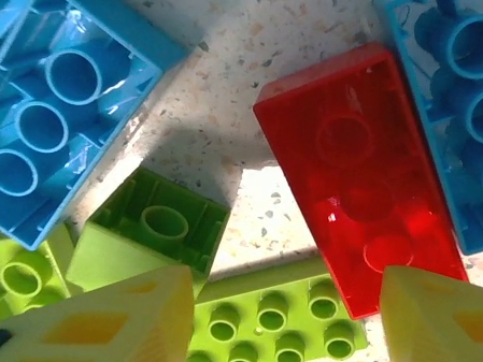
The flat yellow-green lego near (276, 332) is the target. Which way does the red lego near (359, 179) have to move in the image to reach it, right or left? left
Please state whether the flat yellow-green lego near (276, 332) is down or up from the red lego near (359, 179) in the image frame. down
